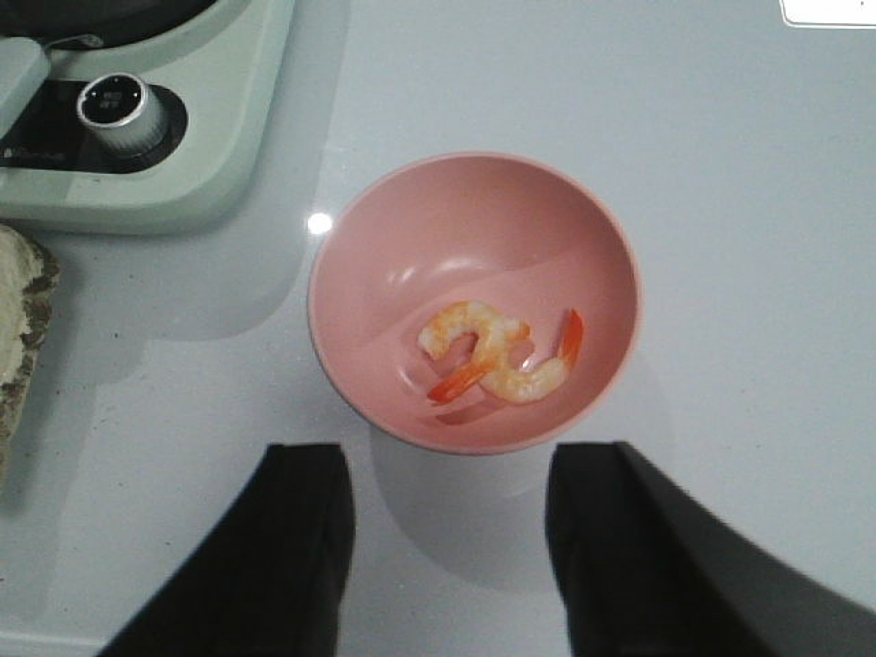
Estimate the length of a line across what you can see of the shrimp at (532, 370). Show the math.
Actual size ≈ 4.6 cm
Endpoints: (496, 395), (582, 337)
Size in the image = √((582 − 496)² + (395 − 337)²) = 104 px
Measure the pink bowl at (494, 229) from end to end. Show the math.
Actual size ≈ 13.3 cm
Endpoints: (308, 303), (639, 303)
Size in the image = 639 − 308 = 331 px
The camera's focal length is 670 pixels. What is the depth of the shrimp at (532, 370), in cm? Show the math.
Depth = focal length × actual size ÷ size in the image = 670 × 4.6 ÷ 104 = 29.6 cm
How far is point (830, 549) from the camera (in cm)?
27.8
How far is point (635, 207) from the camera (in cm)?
35.1
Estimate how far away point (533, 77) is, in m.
0.390
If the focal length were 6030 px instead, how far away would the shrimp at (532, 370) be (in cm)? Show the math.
Depth = focal length × actual size ÷ size in the image = 6030 × 4.6 ÷ 104 = 266.7 cm
